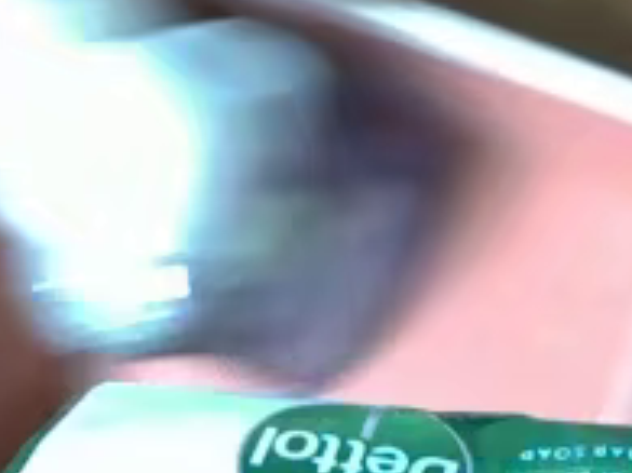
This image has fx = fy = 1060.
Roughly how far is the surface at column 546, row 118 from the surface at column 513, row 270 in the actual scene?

4.8 cm

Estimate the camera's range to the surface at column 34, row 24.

24.2 cm

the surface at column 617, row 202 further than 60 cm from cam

no

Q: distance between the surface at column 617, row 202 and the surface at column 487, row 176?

4.1 cm

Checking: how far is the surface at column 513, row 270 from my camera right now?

31.1 cm

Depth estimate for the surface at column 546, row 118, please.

31.9 cm

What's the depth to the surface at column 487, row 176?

32.2 cm

